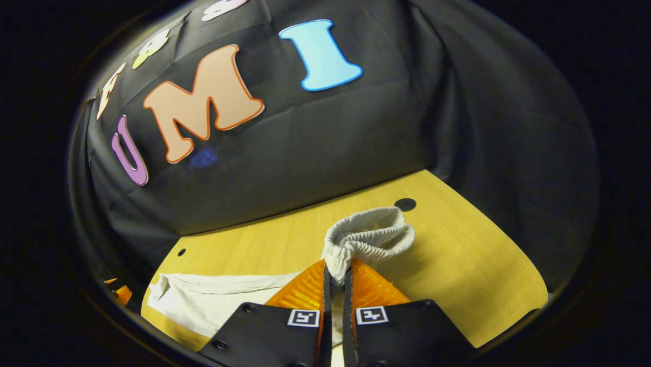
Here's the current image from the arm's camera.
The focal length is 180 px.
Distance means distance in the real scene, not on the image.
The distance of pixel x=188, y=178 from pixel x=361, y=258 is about sixty-one centimetres.
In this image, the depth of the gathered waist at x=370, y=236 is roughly fifteen centimetres.
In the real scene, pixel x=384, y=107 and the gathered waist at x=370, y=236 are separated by forty-two centimetres, point to point.
